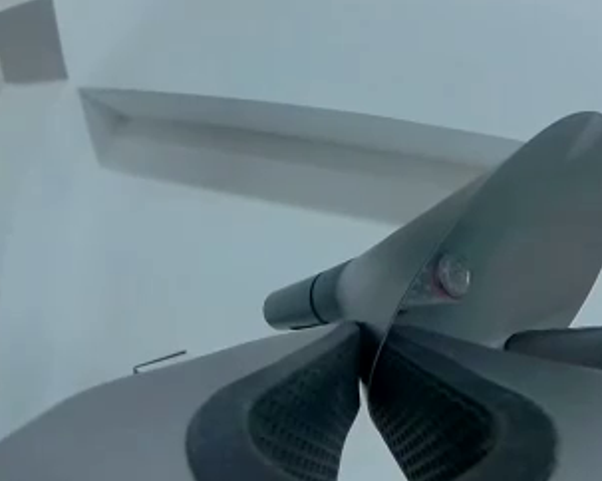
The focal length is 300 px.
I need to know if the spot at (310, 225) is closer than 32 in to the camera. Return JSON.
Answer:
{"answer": true}
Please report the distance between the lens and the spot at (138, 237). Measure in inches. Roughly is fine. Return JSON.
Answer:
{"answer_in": 28}
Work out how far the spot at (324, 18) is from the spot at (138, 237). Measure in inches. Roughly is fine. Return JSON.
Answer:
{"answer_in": 26}
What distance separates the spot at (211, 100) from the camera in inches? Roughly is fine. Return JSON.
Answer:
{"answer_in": 22}
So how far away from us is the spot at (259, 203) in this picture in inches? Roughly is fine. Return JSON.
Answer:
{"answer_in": 26}
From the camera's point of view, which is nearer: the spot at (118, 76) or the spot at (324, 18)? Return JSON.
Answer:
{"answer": "spot at (324, 18)"}
